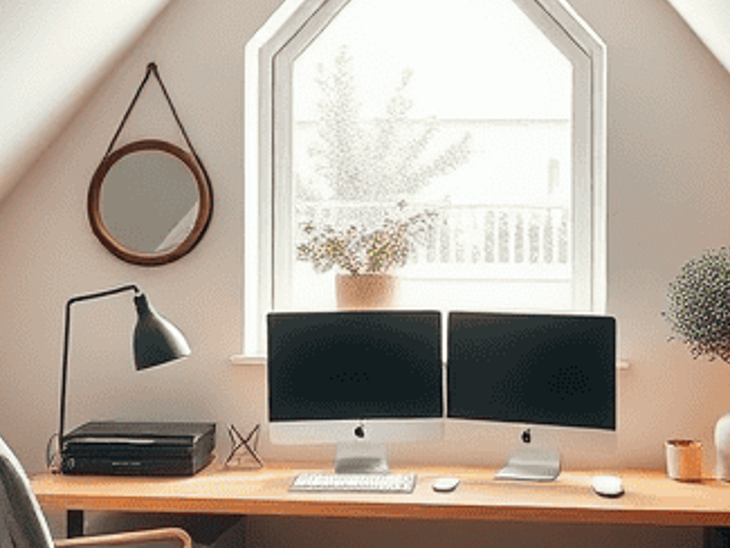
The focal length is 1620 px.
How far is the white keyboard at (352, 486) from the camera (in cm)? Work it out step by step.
Edge pixels: (291, 485), (416, 485)
Physical span ≈ 31.9 cm
Span in the image = 416 − 291 = 125 px
Depth = focal length × physical span ÷ span in the image = 1620 × 31.9 ÷ 125 = 413.4 cm
